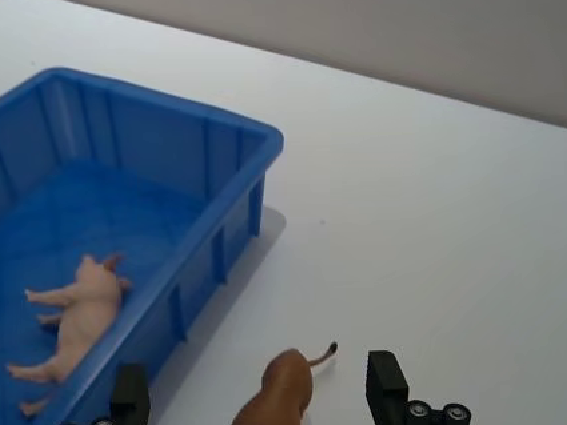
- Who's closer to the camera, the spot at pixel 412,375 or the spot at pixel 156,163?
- Of the spot at pixel 412,375 and the spot at pixel 156,163, the camera is closer to the spot at pixel 412,375.
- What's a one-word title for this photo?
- Toys
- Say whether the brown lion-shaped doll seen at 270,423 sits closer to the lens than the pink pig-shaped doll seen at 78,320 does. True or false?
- true
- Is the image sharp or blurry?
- slightly blurry
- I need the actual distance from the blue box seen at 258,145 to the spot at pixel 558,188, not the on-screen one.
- Between the blue box seen at 258,145 and the spot at pixel 558,188, the distance is 24.6cm.
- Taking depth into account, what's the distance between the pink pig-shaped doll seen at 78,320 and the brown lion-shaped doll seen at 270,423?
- The pink pig-shaped doll seen at 78,320 and the brown lion-shaped doll seen at 270,423 sit about 11.7cm from each other.
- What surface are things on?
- a plain white tabletop
